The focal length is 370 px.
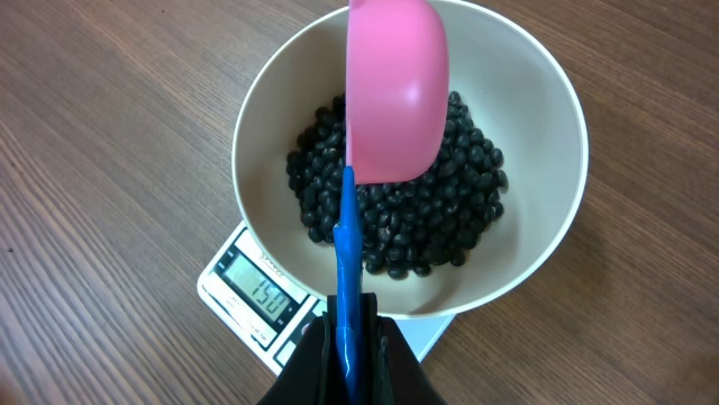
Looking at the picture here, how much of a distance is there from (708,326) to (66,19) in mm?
601

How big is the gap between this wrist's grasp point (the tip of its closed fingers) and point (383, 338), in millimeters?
18

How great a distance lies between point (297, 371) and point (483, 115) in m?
0.20

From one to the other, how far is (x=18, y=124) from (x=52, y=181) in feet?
0.26

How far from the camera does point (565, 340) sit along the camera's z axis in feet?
0.76

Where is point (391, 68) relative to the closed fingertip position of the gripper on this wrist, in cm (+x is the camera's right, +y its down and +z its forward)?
(1.2, -7.7, 2.1)

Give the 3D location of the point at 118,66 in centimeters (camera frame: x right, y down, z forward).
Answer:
(-22.8, -13.0, 34.7)

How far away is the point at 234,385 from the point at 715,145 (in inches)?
14.73

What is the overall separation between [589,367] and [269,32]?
36.0 centimetres

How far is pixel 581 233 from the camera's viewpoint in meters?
0.25

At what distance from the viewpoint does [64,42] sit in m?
0.37

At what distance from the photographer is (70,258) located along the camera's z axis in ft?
0.98

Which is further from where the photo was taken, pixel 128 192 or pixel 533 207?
pixel 128 192

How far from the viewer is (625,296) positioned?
234mm

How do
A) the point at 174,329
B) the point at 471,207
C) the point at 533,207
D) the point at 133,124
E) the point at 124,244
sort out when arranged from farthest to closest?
1. the point at 133,124
2. the point at 124,244
3. the point at 174,329
4. the point at 471,207
5. the point at 533,207

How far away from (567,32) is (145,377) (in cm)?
41.9

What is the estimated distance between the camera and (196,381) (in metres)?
0.26

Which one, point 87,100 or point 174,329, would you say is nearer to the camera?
point 174,329

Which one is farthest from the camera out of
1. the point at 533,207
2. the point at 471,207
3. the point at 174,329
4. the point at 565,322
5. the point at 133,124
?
the point at 133,124

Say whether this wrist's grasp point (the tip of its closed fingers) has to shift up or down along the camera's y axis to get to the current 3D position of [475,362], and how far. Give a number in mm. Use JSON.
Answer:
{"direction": "down", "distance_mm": 70}

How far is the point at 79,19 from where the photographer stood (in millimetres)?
372

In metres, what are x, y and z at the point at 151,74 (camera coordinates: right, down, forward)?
(-0.192, -0.119, 0.339)

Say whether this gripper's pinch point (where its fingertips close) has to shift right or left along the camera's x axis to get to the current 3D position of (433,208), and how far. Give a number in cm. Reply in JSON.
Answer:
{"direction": "right", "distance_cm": 4.5}

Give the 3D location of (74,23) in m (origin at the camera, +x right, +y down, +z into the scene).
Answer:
(-0.289, -0.184, 0.371)

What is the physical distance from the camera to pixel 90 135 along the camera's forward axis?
32.9 cm

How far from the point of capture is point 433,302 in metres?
0.17

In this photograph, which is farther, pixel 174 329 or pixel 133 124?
pixel 133 124
